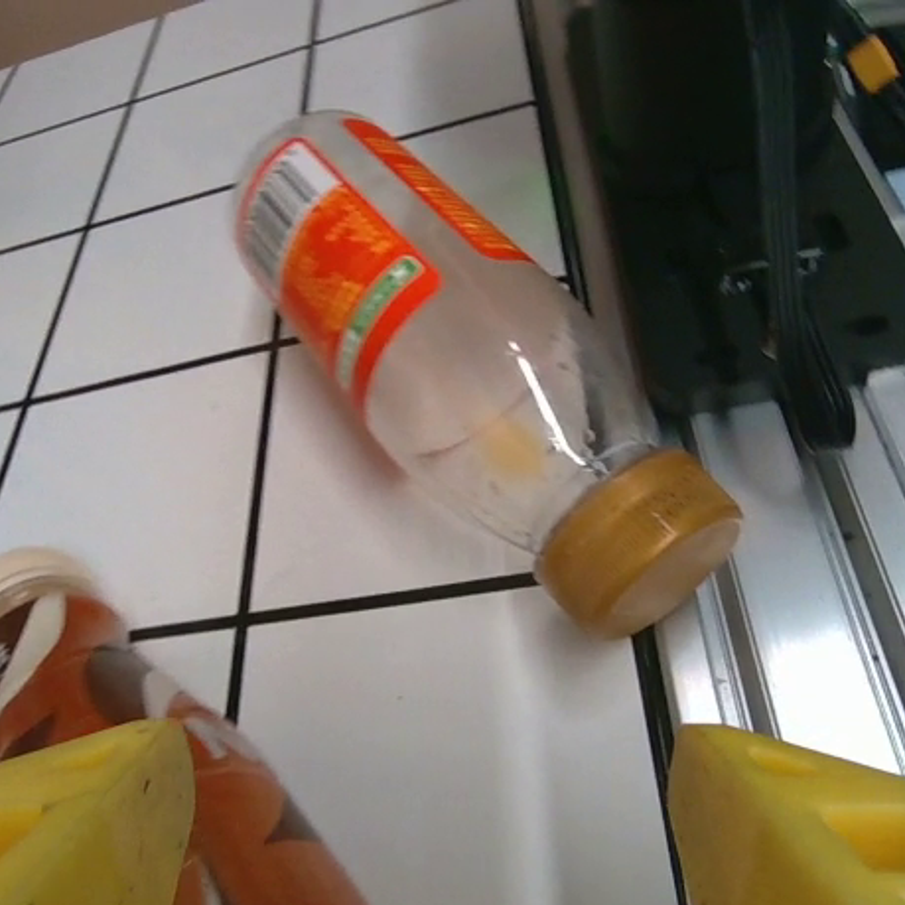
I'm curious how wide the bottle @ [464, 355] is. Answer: 2.1 inches
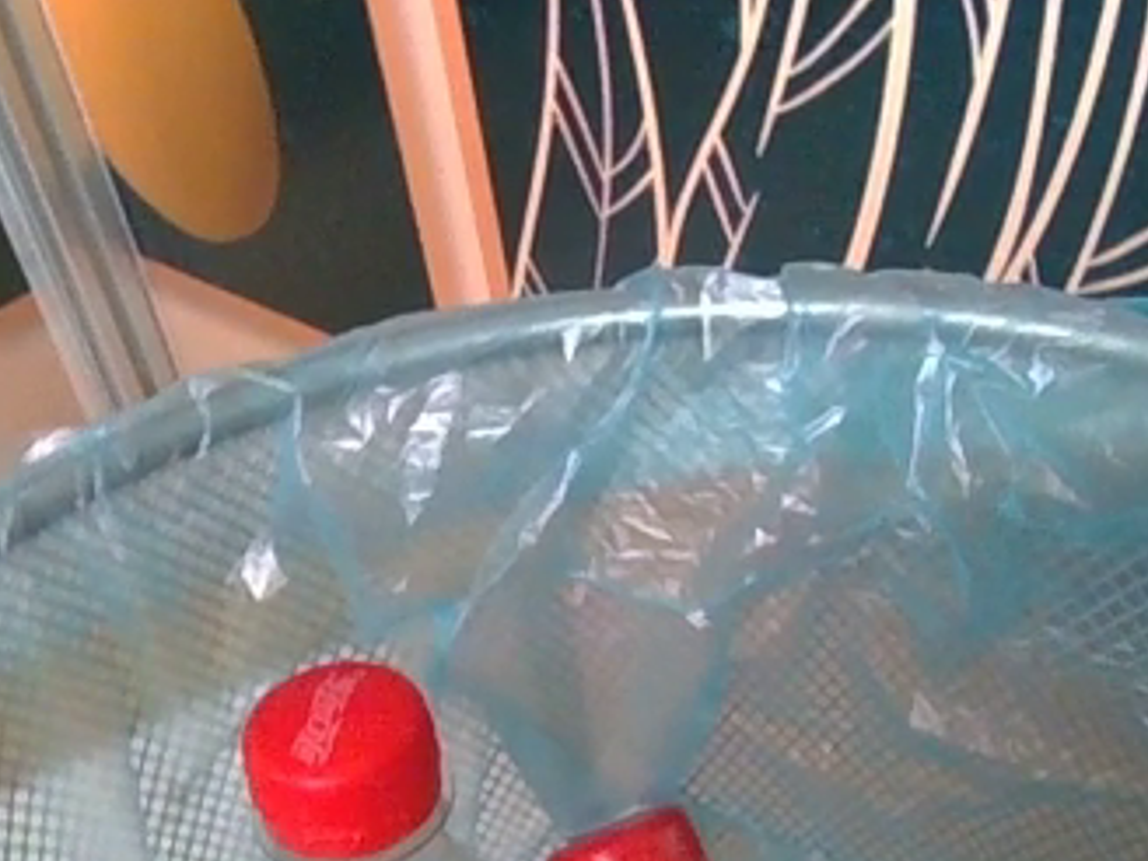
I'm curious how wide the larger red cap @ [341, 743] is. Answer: 1.1 inches
